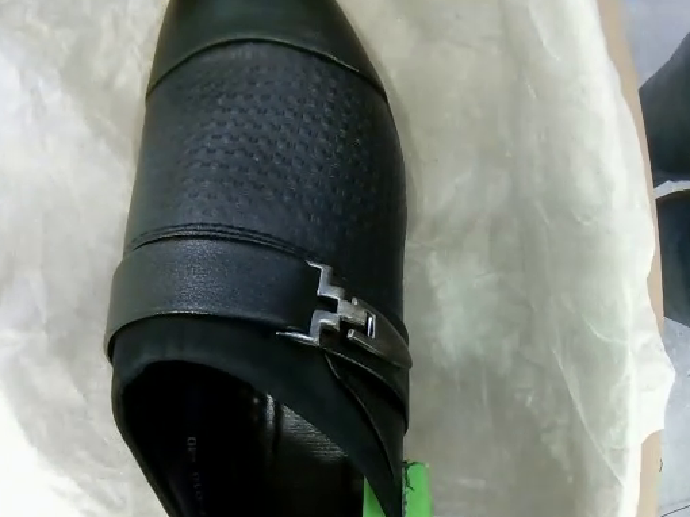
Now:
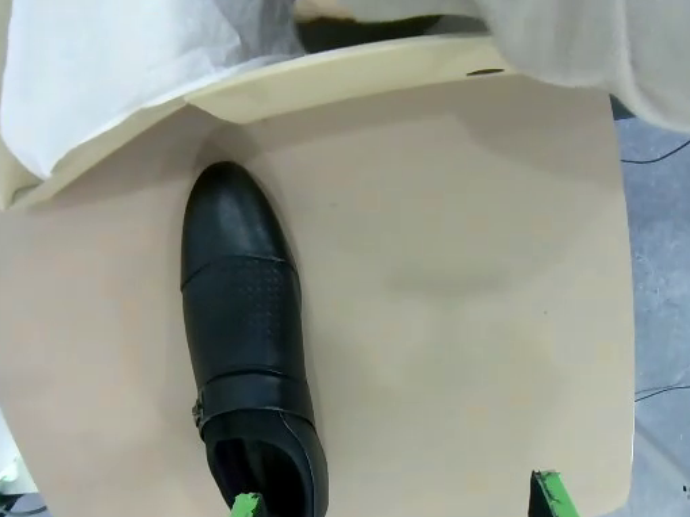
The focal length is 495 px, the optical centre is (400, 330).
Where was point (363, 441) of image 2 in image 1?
out of view
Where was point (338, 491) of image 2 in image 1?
out of view
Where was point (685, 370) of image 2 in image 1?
out of view
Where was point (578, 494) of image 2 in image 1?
out of view
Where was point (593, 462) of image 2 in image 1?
out of view
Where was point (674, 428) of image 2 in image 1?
out of view
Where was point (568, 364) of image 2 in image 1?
out of view
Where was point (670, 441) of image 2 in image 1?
out of view
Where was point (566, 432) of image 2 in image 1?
out of view
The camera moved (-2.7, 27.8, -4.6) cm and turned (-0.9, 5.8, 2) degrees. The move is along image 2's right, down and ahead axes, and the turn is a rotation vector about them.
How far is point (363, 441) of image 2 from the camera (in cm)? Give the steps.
Same point in image 1: out of view, so can't triangulate
Depth by eye ≈ 39.6 cm
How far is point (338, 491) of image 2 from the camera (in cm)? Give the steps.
Same point in image 1: out of view, so can't triangulate
Depth by eye ≈ 40.8 cm
